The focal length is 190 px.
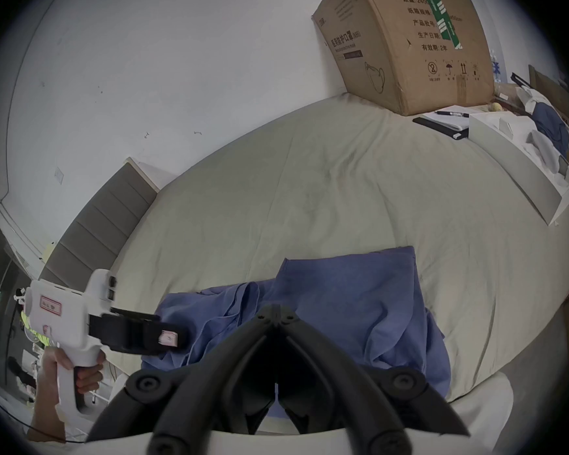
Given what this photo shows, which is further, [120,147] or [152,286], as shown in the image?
[120,147]

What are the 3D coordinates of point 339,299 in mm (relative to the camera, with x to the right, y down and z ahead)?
(58, 75, 180)

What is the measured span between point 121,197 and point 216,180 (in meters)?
0.848

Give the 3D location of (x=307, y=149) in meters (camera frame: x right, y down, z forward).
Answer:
(0.067, -0.220, 0.493)

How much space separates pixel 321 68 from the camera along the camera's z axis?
0.760 metres

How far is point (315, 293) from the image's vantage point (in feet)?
0.655

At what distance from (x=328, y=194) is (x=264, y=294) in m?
0.207

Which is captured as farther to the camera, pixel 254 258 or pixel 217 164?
pixel 217 164

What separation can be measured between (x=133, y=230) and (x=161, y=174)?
488 millimetres

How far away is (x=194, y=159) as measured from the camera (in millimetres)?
1114

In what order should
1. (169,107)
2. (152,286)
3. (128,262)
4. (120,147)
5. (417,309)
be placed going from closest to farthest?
(417,309), (152,286), (128,262), (169,107), (120,147)

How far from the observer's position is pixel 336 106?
0.679m

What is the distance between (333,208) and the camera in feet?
0.997

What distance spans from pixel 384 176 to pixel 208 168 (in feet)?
2.585

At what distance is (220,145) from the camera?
1067 millimetres

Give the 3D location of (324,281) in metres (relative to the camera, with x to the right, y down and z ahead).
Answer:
(0.047, 0.063, 0.206)

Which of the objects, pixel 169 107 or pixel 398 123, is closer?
pixel 398 123

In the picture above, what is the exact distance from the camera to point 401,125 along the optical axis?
1.280ft

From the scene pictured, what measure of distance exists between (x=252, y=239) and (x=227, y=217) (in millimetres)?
128

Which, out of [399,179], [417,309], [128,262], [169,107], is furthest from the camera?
[169,107]

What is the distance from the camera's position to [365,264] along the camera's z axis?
0.197 m

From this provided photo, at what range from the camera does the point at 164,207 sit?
798mm

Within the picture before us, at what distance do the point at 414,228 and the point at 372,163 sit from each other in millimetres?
179
